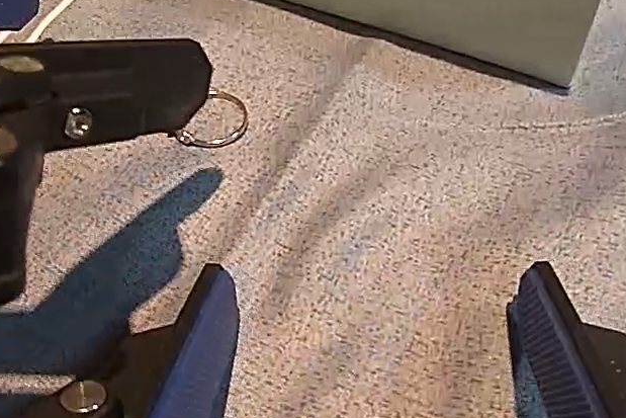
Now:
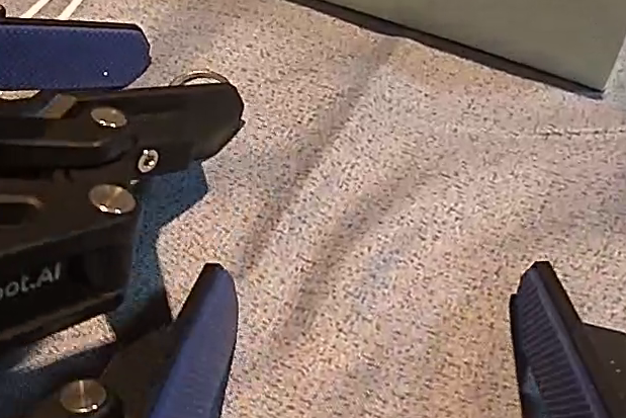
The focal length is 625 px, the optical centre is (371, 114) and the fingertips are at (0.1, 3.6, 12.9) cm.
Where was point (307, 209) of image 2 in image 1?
[286, 197]
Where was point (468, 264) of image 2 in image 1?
[436, 249]
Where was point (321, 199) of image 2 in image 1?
[298, 188]
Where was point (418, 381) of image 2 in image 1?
[388, 357]
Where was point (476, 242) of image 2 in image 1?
[444, 229]
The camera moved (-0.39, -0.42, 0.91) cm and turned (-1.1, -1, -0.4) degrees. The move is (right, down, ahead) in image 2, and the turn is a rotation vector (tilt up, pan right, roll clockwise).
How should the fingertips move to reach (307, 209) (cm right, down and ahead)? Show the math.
Same point in image 1: (286, 197)
Lens distortion: small
Without the rotation = (286, 197) rotated by (1.1, 1, 0.4) degrees = (297, 184)
Parallax in y = 184 - 209 = -25 px
Pixels from centre = 184 - 114 = 70 px
Depth = (focal length × move down - pixels from centre × move ahead) / parallax = (625 × (-0.42) - 70 × 0.91) / (-25) = (-262.5 - 63.7) / (-25) = -326.2 / (-25) = 13.0 cm
Right of the camera = (x - centre x) × depth / focal length = (307 - 371) × 13.0 / 625 = -1.3 cm
Down from the camera = (y - centre y) × depth / focal length = (209 - 114) × 13.0 / 625 = 2.0 cm
Offset = (right, down, depth) - fingertips = (-1.3, 2.0, 13.0) - (0.1, 3.6, 12.9) = (-1.4, -1.6, 0.1) cm
Would the fingertips close on that exact spot? maybe
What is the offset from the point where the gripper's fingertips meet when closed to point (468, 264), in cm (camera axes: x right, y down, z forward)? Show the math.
Same point in image 1: (436, 249)
Lens distortion: small
Without the rotation = (436, 249) rotated by (1.1, 1, 0.4) degrees = (446, 237)
Parallax in y = 237 - 264 = -27 px
Pixels from centre = 237 - 114 = 123 px
Depth = (focal length × move down - pixels from centre × move ahead) / parallax = (625 × (-0.42) - 123 × 0.91) / (-27) = (-262.5 - 111.93) / (-27) = -374.43 / (-27) = 13.9 cm
Right of the camera = (x - centre x) × depth / focal length = (468 - 371) × 13.9 / 625 = 2.2 cm
Down from the camera = (y - centre y) × depth / focal length = (264 - 114) × 13.9 / 625 = 3.3 cm
Offset = (right, down, depth) - fingertips = (2.2, 3.3, 13.9) - (0.1, 3.6, 12.9) = (2.1, -0.3, 1.0) cm
Would the fingertips close on that exact spot? maybe
